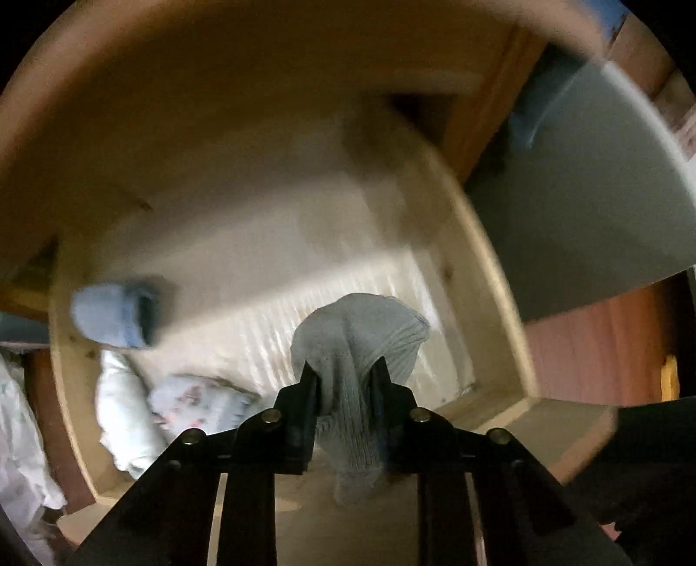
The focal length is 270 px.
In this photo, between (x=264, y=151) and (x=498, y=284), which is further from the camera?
(x=264, y=151)

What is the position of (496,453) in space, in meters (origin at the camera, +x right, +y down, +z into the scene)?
(0.045, 0.047, 0.060)

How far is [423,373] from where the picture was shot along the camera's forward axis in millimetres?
201

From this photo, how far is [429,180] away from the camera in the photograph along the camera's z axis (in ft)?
0.577

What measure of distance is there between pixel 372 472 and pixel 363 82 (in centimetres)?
17.4

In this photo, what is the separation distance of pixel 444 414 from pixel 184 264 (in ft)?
0.833

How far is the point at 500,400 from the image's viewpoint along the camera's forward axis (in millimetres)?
158

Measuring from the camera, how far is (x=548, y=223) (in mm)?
219

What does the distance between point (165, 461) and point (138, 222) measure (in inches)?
10.44

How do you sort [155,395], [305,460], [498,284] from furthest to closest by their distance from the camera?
[155,395], [498,284], [305,460]

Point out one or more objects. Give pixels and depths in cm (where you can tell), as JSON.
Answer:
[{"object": "open wooden drawer", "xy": [500, 304], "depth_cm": 14.5}, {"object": "white cloth", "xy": [122, 404]}]

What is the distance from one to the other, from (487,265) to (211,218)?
0.232 m

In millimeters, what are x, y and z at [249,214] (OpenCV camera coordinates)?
(-87, -73, 223)

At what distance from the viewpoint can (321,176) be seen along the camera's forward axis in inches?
9.17

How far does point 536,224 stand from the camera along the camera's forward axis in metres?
0.238

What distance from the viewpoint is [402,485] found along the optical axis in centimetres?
12.0

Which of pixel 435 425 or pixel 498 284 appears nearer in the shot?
pixel 435 425

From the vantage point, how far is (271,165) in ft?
0.760
